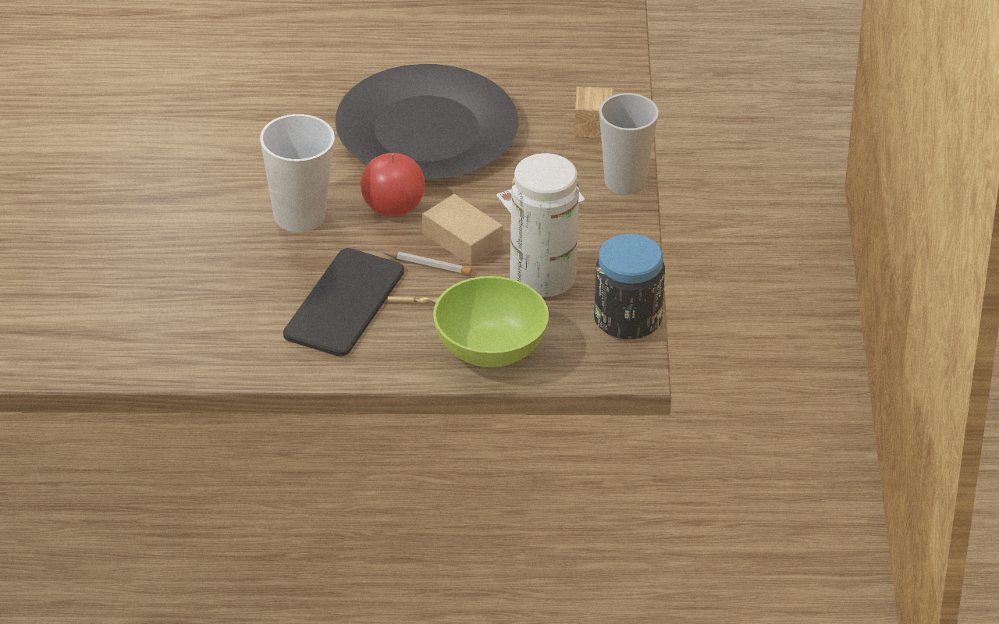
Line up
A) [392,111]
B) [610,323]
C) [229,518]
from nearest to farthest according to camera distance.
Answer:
[610,323]
[392,111]
[229,518]

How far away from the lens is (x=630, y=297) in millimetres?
3951

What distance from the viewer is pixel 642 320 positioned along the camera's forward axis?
397.6 centimetres

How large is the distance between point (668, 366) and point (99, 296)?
0.624 meters

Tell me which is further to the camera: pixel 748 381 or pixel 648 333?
pixel 748 381

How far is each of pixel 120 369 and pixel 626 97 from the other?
2.149ft

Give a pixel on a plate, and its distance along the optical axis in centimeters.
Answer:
(428, 118), 427.0 centimeters

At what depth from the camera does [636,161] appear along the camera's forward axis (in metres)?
4.143

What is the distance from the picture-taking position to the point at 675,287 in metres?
4.985

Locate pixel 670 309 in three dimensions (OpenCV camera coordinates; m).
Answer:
(0.227, -0.004, 4.952)

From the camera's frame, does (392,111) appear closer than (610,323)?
No

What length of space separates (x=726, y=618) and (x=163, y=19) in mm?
996

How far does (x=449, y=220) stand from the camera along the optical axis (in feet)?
13.437

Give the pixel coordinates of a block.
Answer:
(589, 110)

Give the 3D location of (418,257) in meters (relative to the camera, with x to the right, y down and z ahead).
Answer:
(-0.089, -0.060, 4.081)

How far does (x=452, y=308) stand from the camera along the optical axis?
3.993 metres

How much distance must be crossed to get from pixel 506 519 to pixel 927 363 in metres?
0.649

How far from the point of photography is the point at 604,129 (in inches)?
162.43

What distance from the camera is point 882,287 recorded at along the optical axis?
4706 millimetres
